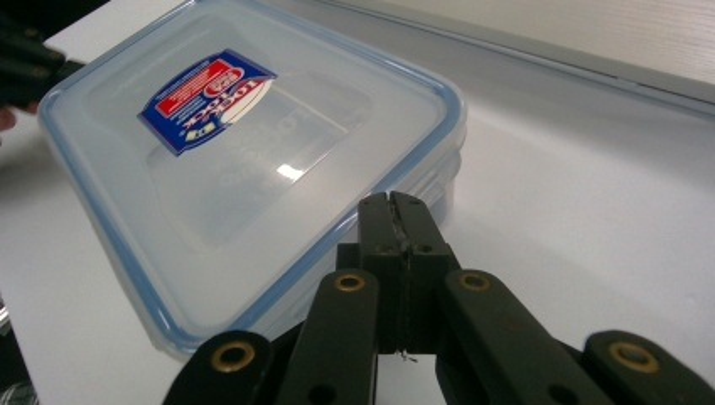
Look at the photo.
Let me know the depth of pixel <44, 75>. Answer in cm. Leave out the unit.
21.4
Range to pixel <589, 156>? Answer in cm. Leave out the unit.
17.9
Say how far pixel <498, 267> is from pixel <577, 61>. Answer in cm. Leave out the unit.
12.7
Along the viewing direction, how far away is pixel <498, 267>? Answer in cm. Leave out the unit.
16.0
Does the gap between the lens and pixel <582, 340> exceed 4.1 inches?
yes
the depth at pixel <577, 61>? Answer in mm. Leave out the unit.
199
